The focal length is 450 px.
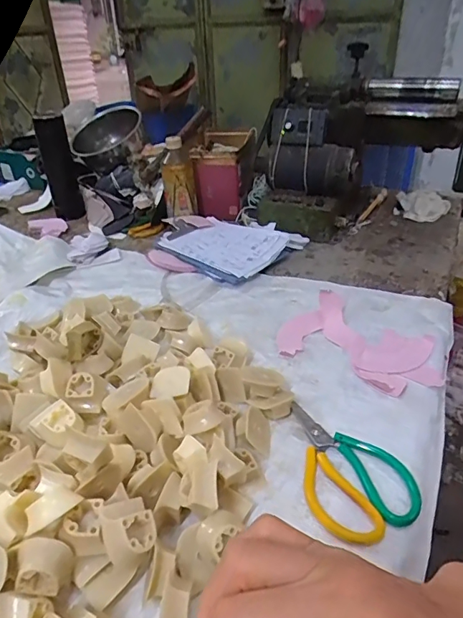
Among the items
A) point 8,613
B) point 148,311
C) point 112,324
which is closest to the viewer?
point 8,613

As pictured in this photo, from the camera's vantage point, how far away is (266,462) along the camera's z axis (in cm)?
46.8

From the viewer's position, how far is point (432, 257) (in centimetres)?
79.4

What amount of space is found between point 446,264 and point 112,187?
0.727 m

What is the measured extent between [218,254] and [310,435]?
411 millimetres

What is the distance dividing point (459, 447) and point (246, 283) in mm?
926

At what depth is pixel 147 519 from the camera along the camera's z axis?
0.367 m

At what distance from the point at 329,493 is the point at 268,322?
0.926ft

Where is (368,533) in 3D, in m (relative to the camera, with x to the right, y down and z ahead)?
(0.120, 0.196, 0.396)

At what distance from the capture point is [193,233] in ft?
2.817

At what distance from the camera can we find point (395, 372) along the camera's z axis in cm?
55.8

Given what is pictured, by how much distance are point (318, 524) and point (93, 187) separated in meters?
0.898

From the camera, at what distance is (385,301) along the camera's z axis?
0.694m

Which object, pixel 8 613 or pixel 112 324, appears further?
pixel 112 324

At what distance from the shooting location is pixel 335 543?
39.2cm

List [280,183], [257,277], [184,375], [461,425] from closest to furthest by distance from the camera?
1. [184,375]
2. [257,277]
3. [280,183]
4. [461,425]

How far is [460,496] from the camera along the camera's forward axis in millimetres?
1174

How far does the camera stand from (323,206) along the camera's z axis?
2.804 feet

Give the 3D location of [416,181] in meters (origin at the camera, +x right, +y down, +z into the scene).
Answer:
(0.960, -0.663, 2.352)

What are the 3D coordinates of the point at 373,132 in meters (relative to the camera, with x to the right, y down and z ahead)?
(0.269, -0.335, 0.860)

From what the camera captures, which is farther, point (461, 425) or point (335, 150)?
point (461, 425)

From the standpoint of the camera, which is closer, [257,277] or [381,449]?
[381,449]

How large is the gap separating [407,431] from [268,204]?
526 mm
